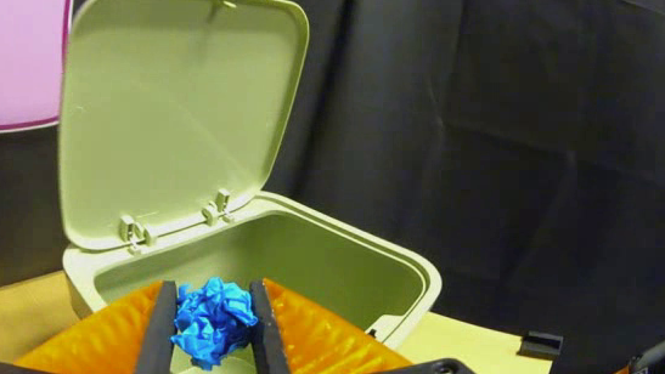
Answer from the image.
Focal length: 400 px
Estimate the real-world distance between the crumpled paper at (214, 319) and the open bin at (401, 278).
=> Around 197 mm, point to point.
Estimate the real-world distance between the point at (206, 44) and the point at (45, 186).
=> Around 297 mm, point to point.
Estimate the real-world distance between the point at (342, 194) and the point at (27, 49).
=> Around 770 mm, point to point.
